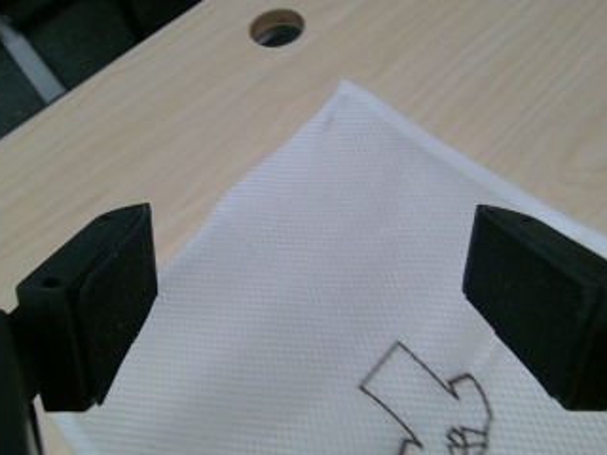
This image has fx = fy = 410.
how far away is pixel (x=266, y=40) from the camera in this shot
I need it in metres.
0.361 m
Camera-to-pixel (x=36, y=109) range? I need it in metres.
1.126 m
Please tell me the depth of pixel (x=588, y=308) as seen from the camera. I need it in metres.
0.072 m
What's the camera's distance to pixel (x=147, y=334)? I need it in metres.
0.255 m
